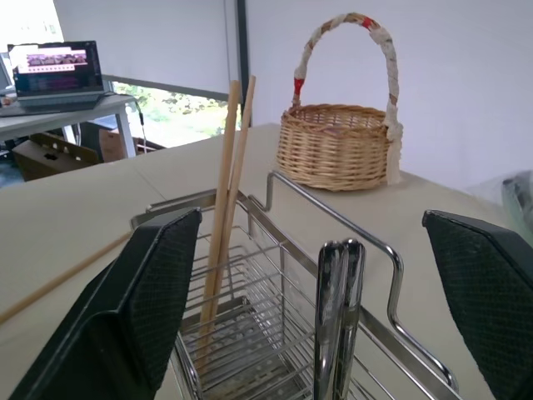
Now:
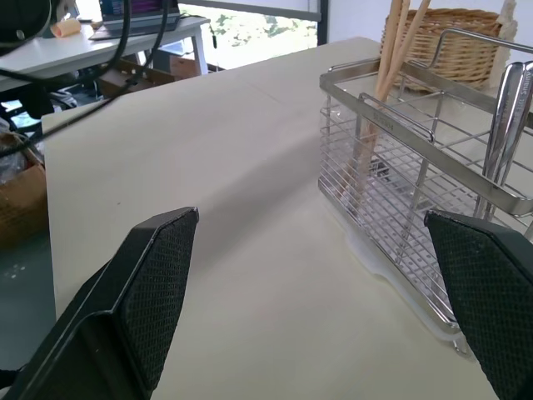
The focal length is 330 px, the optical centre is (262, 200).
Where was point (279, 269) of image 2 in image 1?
out of view
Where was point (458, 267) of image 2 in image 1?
on the gripper
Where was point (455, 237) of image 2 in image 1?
on the gripper
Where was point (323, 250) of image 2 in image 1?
out of view
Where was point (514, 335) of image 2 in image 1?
on the gripper
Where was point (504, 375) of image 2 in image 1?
on the gripper
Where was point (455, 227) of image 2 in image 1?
on the gripper
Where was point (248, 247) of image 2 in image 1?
out of view
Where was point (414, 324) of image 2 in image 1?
out of view
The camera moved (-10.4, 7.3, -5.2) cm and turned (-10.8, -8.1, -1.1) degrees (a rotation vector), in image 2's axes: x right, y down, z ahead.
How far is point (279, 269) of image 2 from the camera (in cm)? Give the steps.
In image 1: out of view, so can't triangulate
Depth: about 30.1 cm
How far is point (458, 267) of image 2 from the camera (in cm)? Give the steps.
In image 1: it moves with the camera, so can't triangulate
Depth: about 8.4 cm
